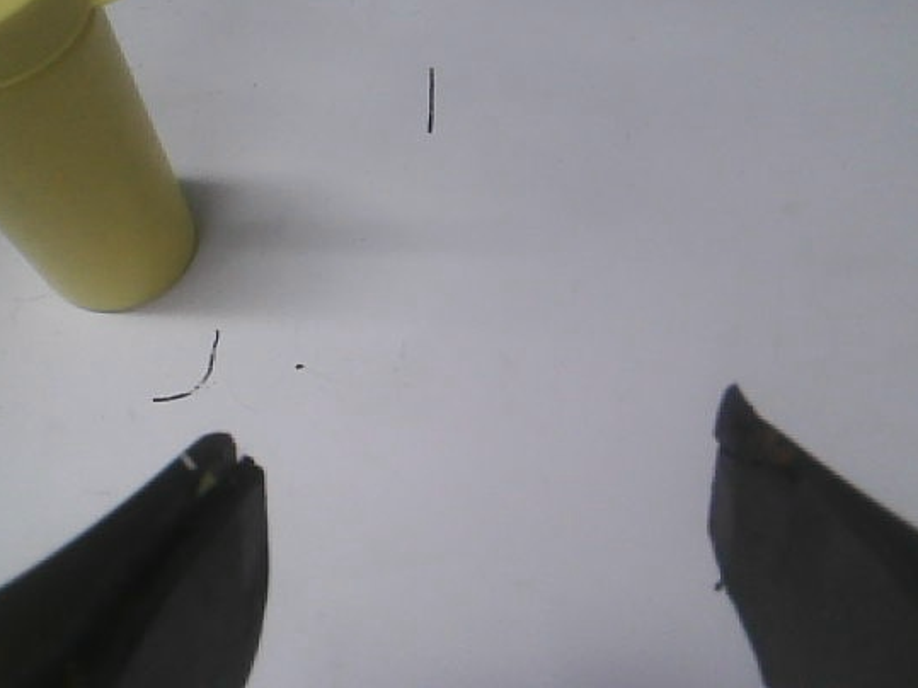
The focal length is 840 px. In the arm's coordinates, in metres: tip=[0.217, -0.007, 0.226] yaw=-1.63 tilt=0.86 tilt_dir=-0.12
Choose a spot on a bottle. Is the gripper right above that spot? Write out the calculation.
Bottle: pixel (38, 121)
Where the gripper would land: (448, 630)
Offset right in the image ≈ -0.115 m
Offset up in the image ≈ 0.116 m
Image right, in the arm's axes = (cos(yaw), sin(yaw)) = (cos(-1.63), sin(-1.63)) = (-0.059, -0.998)
Image up, in the arm's axes = (-sin(yaw), cos(yaw)) = (0.998, -0.059)
Move = offset right · image right + offset up · image up = -0.115 · (-0.059, -0.998) + 0.116 · (0.998, -0.059) = (0.123, 0.108) m
Target = tip + move = (0.217, -0.007) + (0.123, 0.108) = (0.340, 0.101) m
Length of the move = √(0.123² + 0.108²) = 0.164 m
Lined up (within 0.02 m)? 0.164 ≥ 0.02, so no
